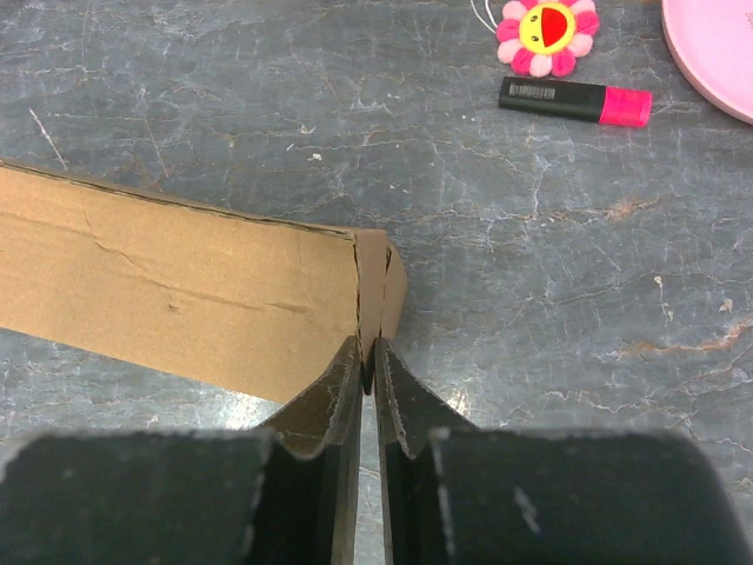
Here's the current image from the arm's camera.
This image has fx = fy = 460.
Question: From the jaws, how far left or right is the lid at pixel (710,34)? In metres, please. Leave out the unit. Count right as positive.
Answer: 0.250

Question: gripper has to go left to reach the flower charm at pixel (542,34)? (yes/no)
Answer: no

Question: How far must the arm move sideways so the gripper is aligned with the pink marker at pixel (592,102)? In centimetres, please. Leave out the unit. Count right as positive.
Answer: 16.0

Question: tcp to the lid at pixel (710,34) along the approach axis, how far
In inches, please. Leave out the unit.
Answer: 10.8

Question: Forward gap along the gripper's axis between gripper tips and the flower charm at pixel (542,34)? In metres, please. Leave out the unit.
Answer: 0.276

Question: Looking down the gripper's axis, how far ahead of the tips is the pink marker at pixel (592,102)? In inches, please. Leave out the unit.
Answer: 9.0

